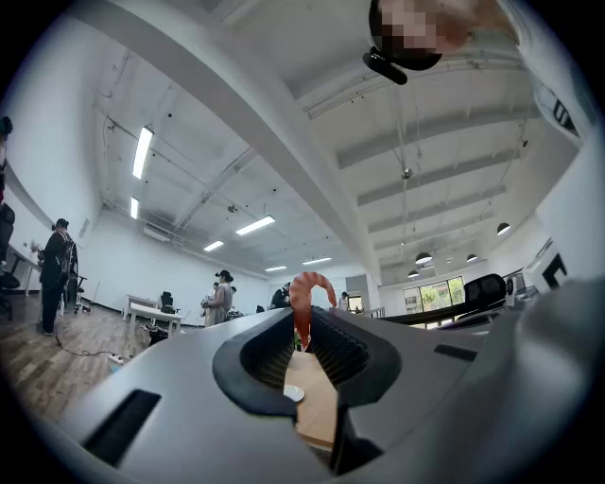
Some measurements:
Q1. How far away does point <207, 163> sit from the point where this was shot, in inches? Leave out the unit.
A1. 91.7

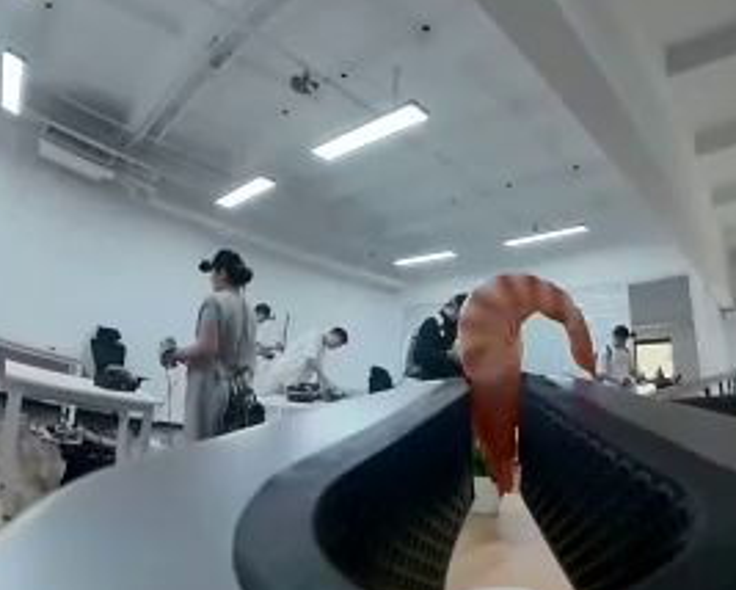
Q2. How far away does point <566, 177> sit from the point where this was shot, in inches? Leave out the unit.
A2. 200.6

